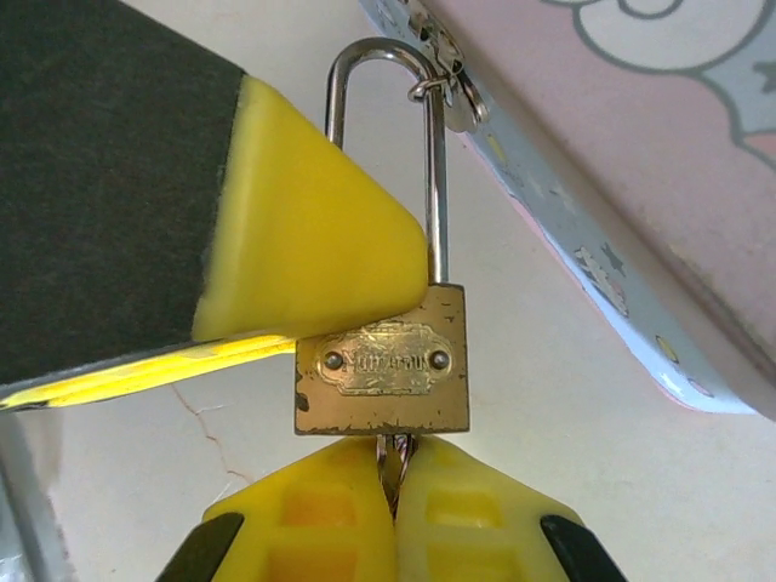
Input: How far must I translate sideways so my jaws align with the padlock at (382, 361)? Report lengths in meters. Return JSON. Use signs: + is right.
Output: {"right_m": -0.002}
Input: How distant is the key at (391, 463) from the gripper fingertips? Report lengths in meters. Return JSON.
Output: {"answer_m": 0.016}
